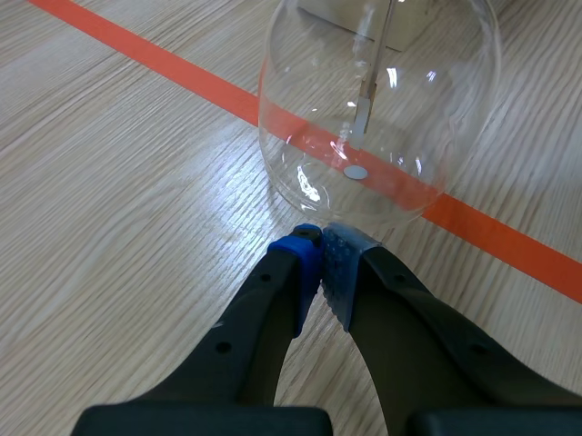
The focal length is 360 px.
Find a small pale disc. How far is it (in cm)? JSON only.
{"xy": [355, 172], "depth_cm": 18.7}
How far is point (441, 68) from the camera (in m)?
0.23
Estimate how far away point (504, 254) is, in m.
0.17
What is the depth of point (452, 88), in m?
0.22
